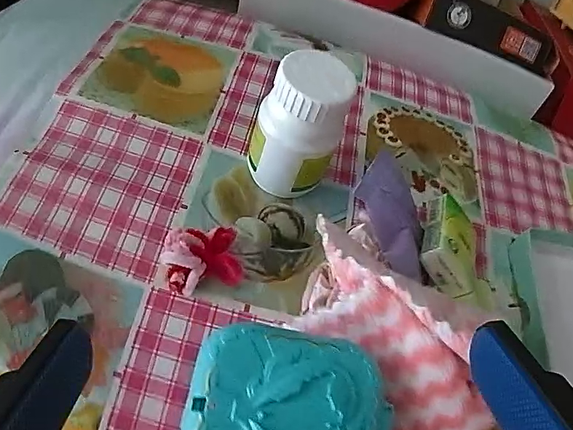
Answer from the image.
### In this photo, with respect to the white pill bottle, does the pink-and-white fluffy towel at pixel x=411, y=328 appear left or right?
Right

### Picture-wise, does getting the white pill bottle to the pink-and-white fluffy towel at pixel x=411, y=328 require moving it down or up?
Down

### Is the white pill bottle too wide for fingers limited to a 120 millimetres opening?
No

